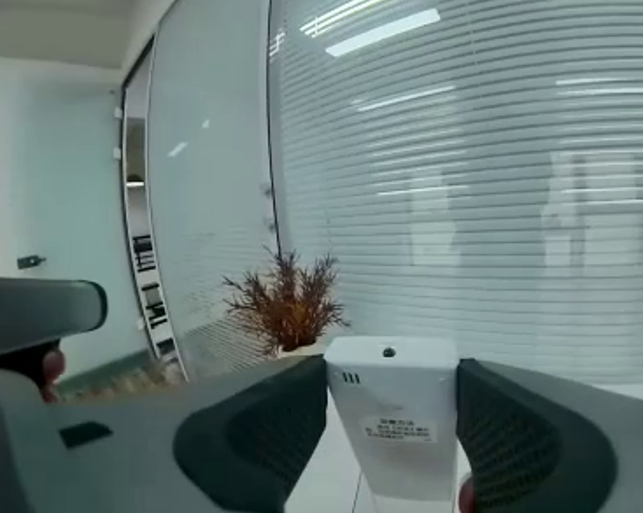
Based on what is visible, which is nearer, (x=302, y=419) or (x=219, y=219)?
(x=302, y=419)

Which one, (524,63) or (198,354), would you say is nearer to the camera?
(524,63)

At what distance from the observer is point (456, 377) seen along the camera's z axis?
0.085 meters

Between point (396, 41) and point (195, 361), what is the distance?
1.692 m

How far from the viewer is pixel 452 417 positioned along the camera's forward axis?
8.9 centimetres

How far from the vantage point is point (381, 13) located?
17.20 inches

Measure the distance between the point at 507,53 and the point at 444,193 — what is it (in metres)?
0.290

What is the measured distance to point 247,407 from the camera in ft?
0.217

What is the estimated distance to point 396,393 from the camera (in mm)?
95

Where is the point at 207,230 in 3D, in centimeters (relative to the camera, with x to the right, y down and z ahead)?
(-43.7, -9.4, 102.0)

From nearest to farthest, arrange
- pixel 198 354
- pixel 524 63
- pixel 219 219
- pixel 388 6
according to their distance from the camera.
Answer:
pixel 524 63 < pixel 388 6 < pixel 219 219 < pixel 198 354

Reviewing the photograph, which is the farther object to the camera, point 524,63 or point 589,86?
point 524,63

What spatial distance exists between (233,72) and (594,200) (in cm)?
104.4

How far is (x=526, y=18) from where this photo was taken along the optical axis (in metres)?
0.260

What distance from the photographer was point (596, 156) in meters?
0.253

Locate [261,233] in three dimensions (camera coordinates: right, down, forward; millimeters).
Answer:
(-176, -65, 797)

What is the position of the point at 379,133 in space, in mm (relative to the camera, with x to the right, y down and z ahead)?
(112, -256, 505)

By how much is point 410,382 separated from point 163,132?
155.5cm

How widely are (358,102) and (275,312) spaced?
1.565ft

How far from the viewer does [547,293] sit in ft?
1.157

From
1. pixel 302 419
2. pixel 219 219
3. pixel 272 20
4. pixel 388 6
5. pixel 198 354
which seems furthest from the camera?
pixel 198 354

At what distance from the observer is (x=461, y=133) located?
1.303 feet

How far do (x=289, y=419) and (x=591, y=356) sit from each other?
557 millimetres
